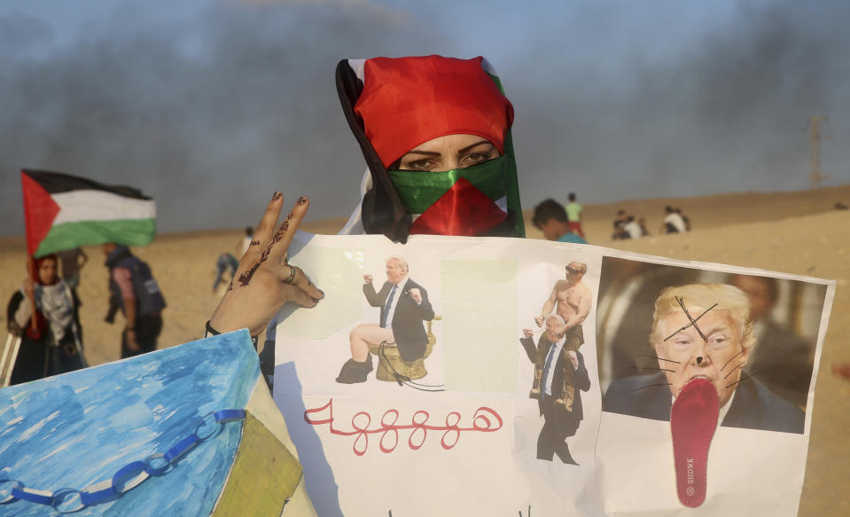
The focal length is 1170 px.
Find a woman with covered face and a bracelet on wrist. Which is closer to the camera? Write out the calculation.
Woman with covered face: pixel (403, 178), depth: about 140.5 cm
Bracelet on wrist: pixel (216, 332), depth: about 121.0 cm
Comparison: 121.0 < 140.5
Closer to the camera: bracelet on wrist
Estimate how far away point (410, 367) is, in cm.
127.9
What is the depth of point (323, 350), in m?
1.28
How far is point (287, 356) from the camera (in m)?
1.28
